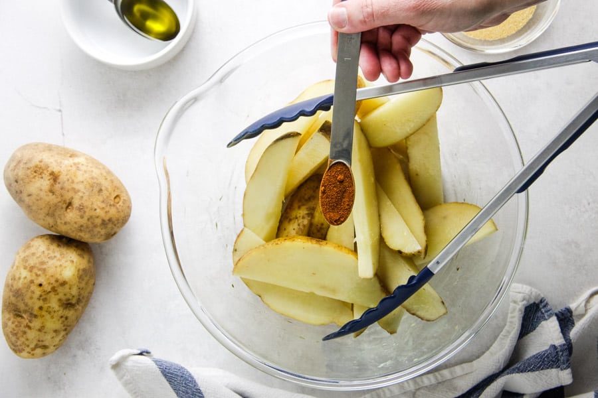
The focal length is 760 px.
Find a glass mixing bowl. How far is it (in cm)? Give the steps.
Pixel: (221, 194)
Opposite edges: (155, 149), (505, 290)
Apparent span = sqrt((505 - 155)^2 + (290 - 149)^2) = 377 px
Real span ≈ 29.3 cm
Depth = focal length * real span / apparent span = 760 * 29.3 / 377 = 59.1 cm
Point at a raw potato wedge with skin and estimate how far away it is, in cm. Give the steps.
Pixel: (365, 205)
Opposite edges: (355, 122), (370, 277)
Apparent span = sqrt((370 - 355)^2 + (277 - 122)^2) = 156 px
Real span ≈ 10.8 cm
Depth = focal length * real span / apparent span = 760 * 10.8 / 156 = 52.6 cm
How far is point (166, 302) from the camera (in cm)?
64.5
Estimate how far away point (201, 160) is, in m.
0.604
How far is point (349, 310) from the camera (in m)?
0.561
